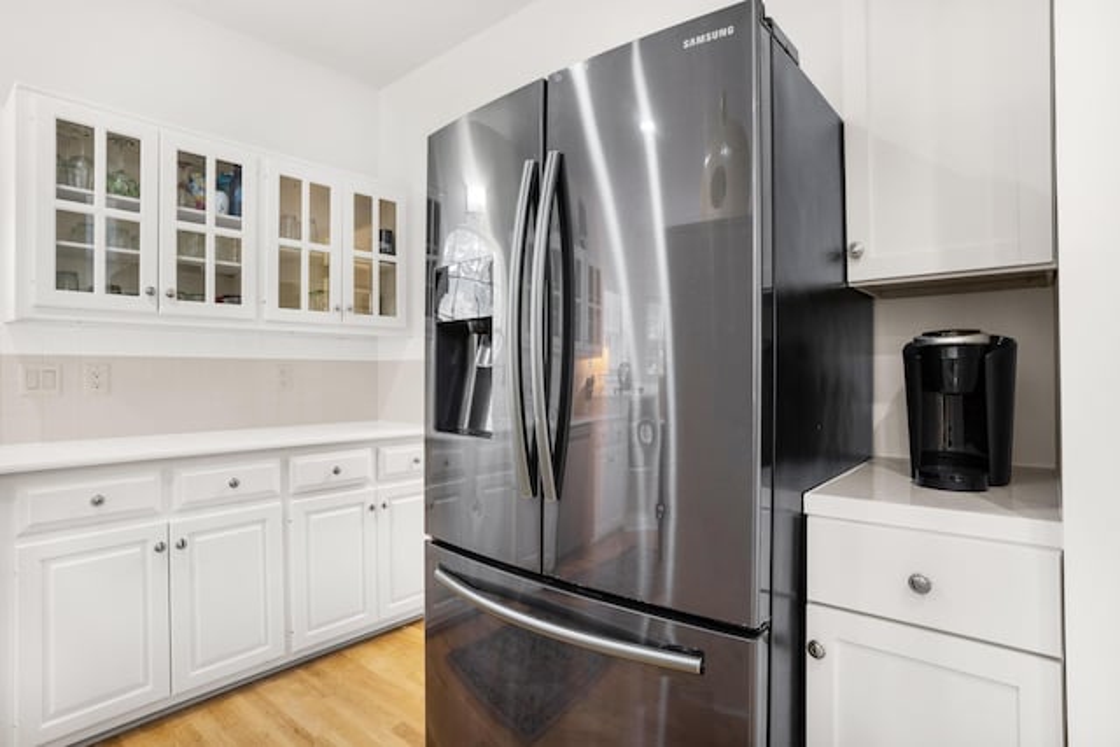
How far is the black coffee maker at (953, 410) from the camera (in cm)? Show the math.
Opposite edges: (959, 329), (959, 491)
True span ≈ 34.4 cm
Span in pixels = 491 − 329 = 162 px
Focal length ≈ 610 px
Depth = focal length × true span / span in pixels = 610 × 34.4 / 162 = 129.5 cm
